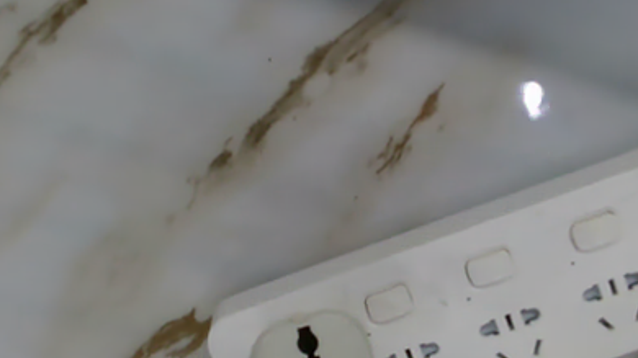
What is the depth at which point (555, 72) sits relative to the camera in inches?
11.97

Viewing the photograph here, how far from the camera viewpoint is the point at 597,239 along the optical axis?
0.289m

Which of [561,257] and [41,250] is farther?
[41,250]

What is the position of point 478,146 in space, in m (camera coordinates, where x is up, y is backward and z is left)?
(0.014, -0.310, -0.067)

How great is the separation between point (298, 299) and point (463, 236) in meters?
0.071

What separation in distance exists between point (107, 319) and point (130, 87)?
0.103 metres

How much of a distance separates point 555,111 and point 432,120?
51 mm

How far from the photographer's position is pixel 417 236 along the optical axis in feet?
0.991

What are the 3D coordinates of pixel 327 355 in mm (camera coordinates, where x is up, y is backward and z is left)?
(-57, -239, -3)

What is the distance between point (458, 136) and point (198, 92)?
11.0 cm

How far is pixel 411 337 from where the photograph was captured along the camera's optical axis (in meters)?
0.298

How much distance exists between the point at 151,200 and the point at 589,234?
0.179m

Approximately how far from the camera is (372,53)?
0.992 feet

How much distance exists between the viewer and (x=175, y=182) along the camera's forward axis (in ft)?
1.027

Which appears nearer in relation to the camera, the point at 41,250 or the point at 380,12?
the point at 380,12

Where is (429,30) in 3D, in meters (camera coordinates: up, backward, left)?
(0.060, -0.300, -0.045)

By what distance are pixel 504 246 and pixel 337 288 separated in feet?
0.223

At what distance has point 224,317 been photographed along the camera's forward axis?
0.982 feet

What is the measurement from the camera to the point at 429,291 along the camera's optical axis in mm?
294

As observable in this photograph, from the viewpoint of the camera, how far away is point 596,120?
308mm

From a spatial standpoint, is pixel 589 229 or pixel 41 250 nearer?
pixel 589 229
